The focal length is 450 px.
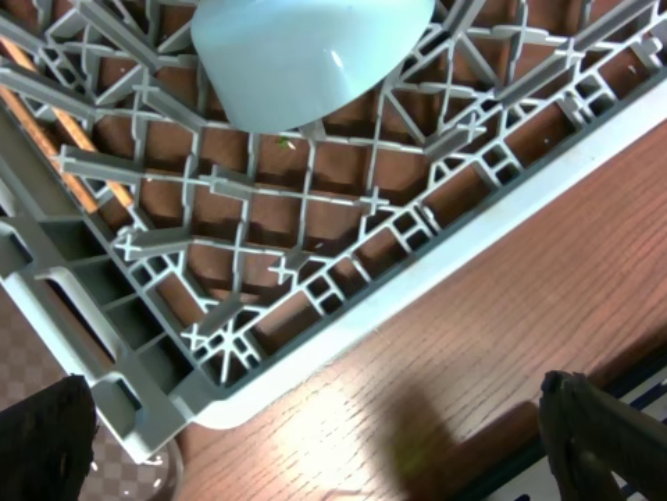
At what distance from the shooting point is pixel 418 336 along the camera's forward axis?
0.992 feet

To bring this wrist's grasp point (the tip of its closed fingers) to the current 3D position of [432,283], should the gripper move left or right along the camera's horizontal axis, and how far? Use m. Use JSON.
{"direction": "right", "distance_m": 0.064}

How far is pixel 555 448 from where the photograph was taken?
90 millimetres

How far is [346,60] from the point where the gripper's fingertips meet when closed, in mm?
144

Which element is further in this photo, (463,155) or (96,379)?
(463,155)

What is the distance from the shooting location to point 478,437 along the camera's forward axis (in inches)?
12.10

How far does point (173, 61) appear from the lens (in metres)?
0.279

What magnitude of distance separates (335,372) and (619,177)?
220mm

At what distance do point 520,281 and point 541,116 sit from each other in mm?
104

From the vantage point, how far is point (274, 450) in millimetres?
310

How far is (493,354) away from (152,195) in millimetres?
249

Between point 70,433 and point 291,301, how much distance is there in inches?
8.41

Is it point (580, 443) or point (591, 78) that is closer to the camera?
point (580, 443)

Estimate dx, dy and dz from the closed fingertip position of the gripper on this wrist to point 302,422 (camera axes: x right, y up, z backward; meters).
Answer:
(-0.016, -0.083, -0.213)

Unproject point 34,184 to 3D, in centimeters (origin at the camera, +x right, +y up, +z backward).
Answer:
(-18.0, 4.0, -25.9)

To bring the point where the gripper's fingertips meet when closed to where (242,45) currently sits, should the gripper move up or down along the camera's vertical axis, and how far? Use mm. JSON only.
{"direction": "up", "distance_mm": 122}

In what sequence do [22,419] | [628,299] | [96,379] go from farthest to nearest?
1. [628,299]
2. [96,379]
3. [22,419]

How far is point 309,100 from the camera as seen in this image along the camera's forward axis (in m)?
0.192

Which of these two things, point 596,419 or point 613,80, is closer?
point 596,419

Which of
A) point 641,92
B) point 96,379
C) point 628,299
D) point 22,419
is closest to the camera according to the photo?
point 22,419

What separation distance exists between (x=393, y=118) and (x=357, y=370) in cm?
16.5

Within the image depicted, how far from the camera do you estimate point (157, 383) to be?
251 mm

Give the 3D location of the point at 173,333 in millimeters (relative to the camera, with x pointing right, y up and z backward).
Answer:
(-105, -54, -289)

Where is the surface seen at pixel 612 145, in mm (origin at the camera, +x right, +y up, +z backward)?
(157, 59, -262)

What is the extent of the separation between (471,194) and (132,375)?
0.736 feet

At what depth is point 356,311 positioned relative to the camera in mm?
273

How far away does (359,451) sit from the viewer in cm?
30.9
